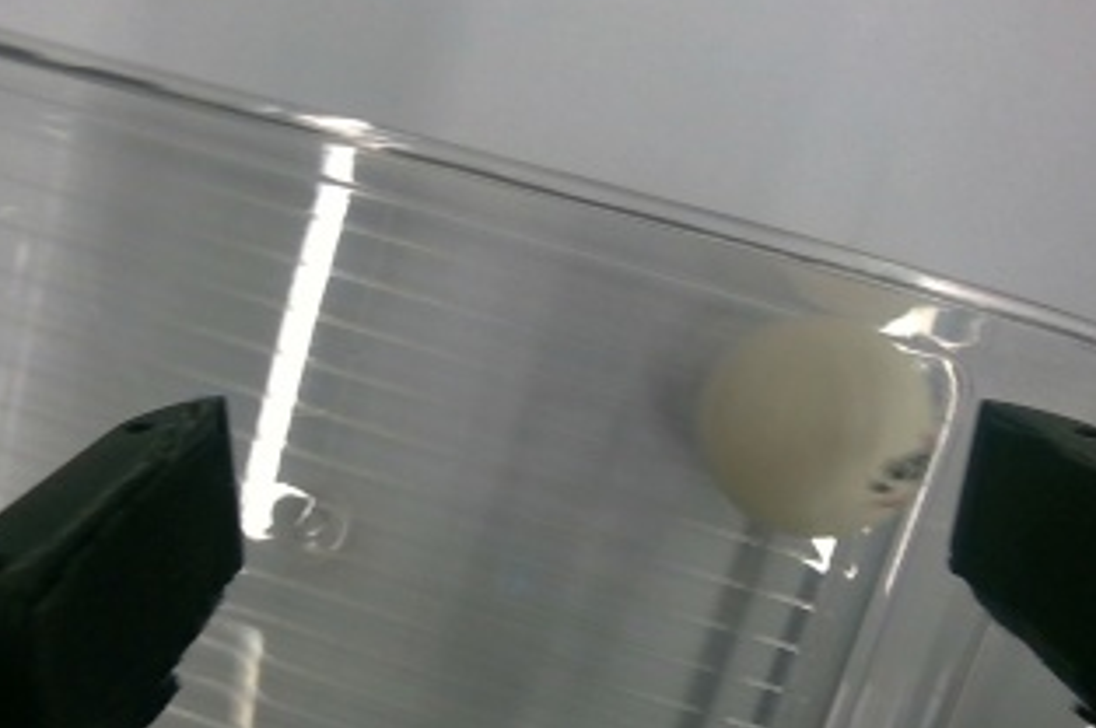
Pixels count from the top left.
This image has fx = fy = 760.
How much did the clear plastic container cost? The photo can't tell me that.
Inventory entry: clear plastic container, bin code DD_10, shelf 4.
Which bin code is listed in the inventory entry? DD_10
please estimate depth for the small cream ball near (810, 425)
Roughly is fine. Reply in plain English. 15 cm from the camera.
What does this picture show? A round, cream-coloured object sits in the corner of a clear, ridged plastic container on a grey surface, with two dark gripper fingers at the sides of the view.
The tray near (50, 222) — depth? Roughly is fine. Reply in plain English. 17 cm or so.
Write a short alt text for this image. A pale round object in a transparent plastic tray, seen between two black gripper fingers.
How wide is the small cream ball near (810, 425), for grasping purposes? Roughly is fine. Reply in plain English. Somewhere near 5 cm.
